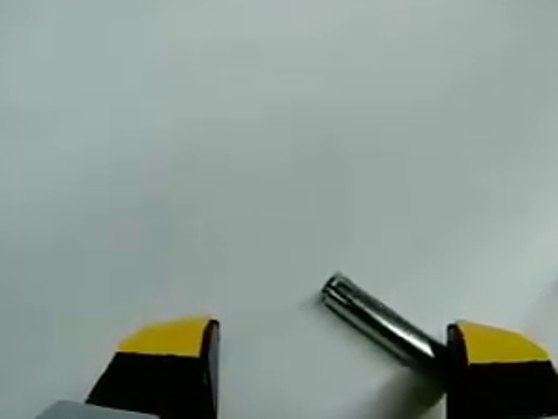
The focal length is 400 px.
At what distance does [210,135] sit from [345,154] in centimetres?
6.7

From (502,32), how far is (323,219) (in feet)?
0.919

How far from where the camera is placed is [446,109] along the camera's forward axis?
0.216 m

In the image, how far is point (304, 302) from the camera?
14.3 centimetres

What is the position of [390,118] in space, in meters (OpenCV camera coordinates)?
(0.061, -0.050, 0.208)

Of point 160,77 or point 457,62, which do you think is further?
point 457,62

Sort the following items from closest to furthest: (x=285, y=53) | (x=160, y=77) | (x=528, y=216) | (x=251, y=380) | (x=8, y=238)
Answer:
(x=251, y=380) → (x=8, y=238) → (x=528, y=216) → (x=160, y=77) → (x=285, y=53)

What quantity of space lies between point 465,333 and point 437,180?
10.0 cm

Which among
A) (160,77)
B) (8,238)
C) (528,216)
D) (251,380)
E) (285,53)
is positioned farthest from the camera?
(285,53)

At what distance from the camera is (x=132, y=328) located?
133 millimetres

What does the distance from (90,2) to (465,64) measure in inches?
12.42

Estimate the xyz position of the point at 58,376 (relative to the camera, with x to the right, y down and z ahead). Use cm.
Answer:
(-8.0, 6.3, 11.8)

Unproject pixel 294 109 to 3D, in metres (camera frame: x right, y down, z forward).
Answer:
(0.008, -0.054, 0.208)

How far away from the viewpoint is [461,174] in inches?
7.26

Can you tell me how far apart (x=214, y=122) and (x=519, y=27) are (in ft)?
1.069

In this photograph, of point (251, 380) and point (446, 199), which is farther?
point (446, 199)

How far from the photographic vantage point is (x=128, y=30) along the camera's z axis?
0.828 ft

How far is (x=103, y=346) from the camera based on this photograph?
0.128 metres

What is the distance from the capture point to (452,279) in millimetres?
149

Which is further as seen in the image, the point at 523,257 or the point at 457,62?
the point at 457,62

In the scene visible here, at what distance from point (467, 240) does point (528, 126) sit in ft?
0.375

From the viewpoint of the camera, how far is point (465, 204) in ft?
0.567

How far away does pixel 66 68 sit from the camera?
223 mm
